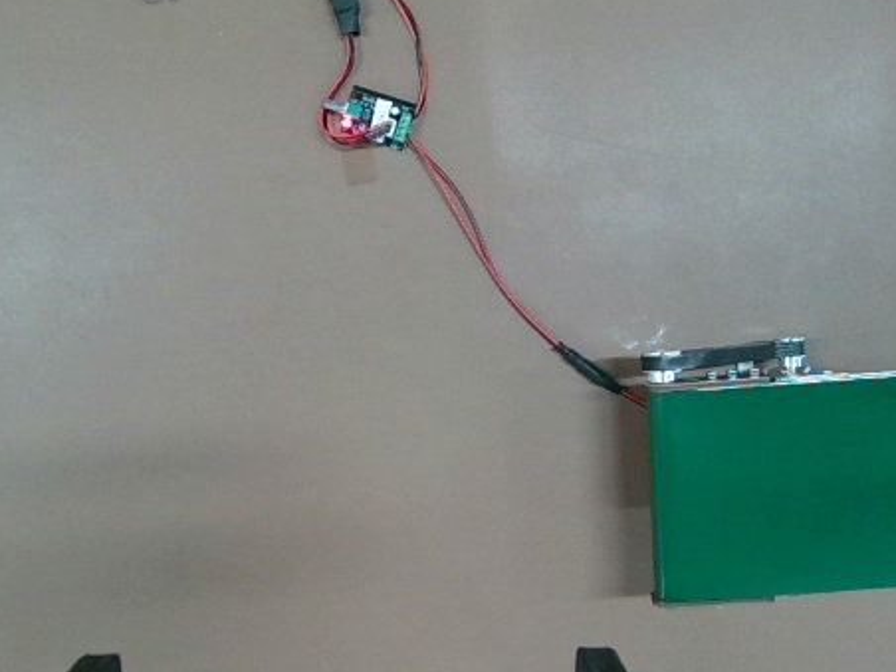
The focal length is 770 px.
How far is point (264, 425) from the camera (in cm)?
60.0
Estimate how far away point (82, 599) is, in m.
0.62
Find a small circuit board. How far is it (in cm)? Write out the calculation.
Position in the image: (371, 108)
Edge pixels: (345, 107), (409, 128)
Apparent size = sqrt((409 - 345)**2 + (128 - 107)**2) = 67 px
Physical size ~ 4.9 cm
Depth = focal length * physical size / apparent size = 770 * 4.9 / 67 = 56.3 cm
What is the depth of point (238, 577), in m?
0.61
